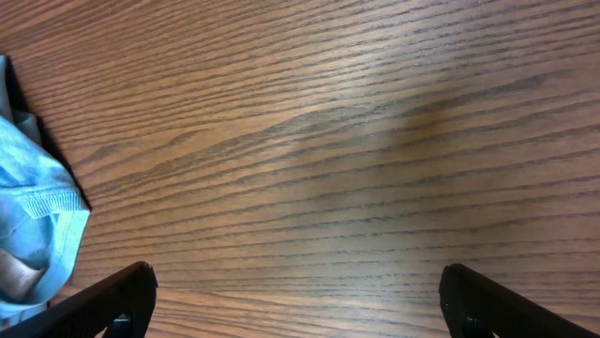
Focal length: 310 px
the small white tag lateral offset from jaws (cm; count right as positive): -24.0
